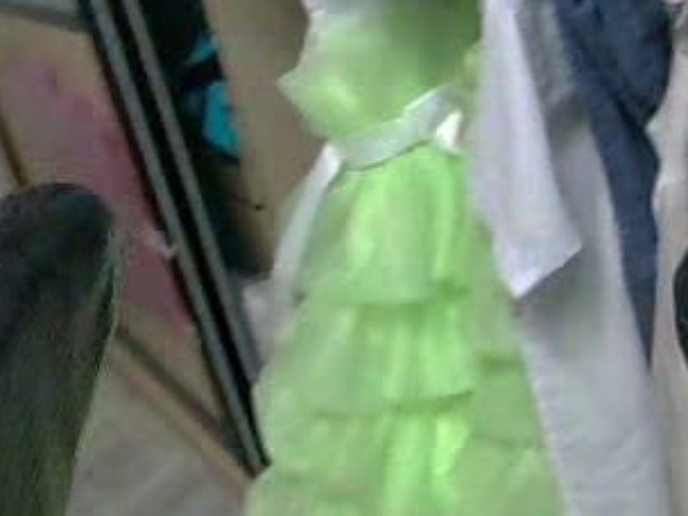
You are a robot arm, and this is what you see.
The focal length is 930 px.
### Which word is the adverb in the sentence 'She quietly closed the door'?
Quietly

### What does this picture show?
A blurry close-up shows a bright green tiered dress with a pale sash, beside white and dark blue clothes.

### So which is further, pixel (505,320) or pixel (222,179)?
Pixel (222,179).

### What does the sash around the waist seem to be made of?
It seems to be made of a shiny, satin-like fabric.

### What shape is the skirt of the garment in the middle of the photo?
Flared, with ruffled tiers

